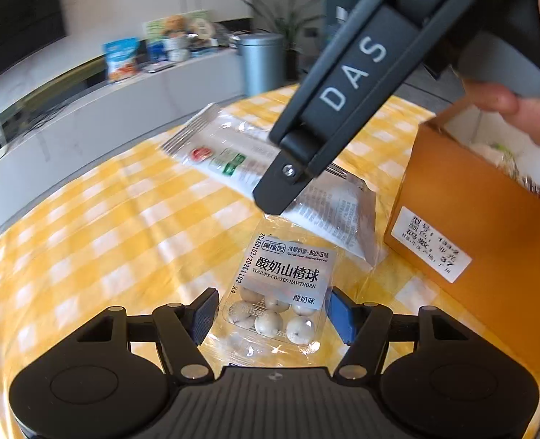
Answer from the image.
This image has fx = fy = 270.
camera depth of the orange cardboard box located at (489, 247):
4.7 inches
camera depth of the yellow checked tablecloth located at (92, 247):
8.0 inches
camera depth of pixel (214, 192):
9.6 inches
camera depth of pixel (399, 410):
1.6 inches
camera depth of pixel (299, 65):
67.4 inches
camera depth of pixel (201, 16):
49.5 inches
